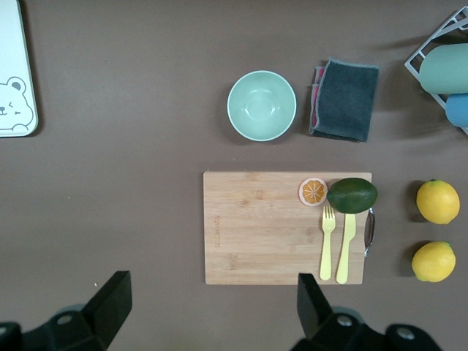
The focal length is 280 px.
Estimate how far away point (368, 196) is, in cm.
49.4
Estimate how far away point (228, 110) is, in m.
0.500
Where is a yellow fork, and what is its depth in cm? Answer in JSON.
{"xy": [329, 224], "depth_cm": 56.1}
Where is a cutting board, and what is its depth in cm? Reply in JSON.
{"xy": [264, 237], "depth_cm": 57.7}
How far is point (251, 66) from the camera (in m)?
0.535
